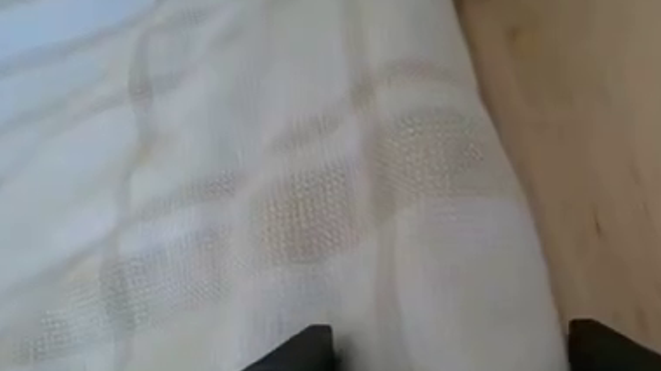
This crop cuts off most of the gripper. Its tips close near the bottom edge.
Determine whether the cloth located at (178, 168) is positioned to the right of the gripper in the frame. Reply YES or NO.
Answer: NO.
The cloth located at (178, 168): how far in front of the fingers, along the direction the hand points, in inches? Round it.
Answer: The axial distance from the jaws to the cloth located at (178, 168) is 2 in.
